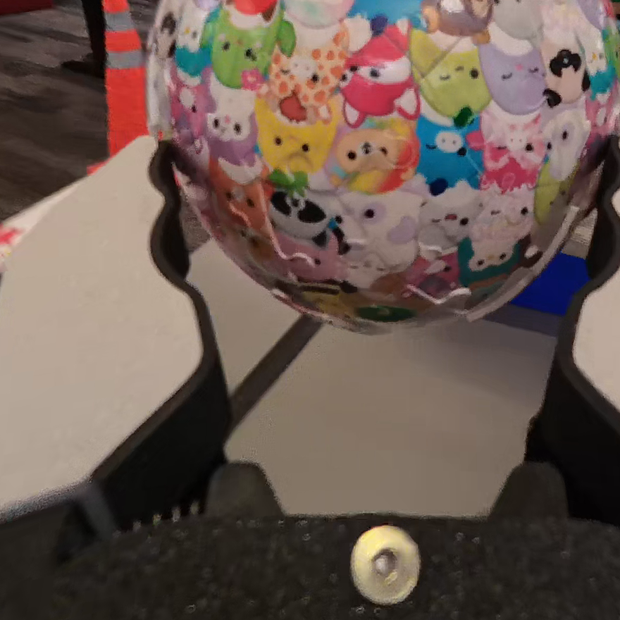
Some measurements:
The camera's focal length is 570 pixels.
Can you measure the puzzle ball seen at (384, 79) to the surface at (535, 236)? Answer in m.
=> 0.046 metres
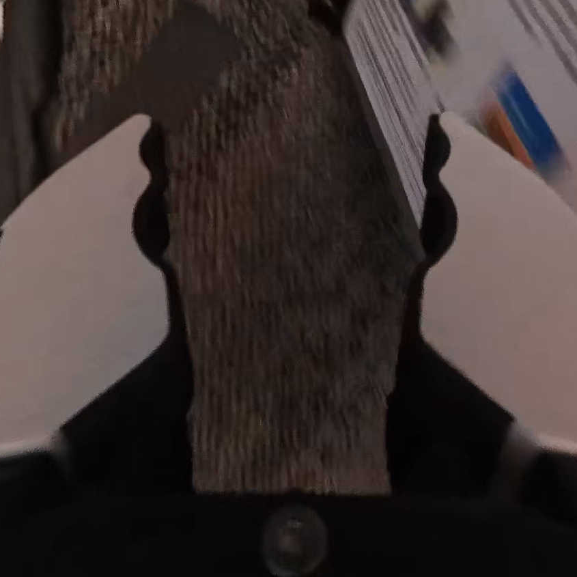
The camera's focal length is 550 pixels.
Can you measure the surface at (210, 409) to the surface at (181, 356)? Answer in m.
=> 0.310 metres
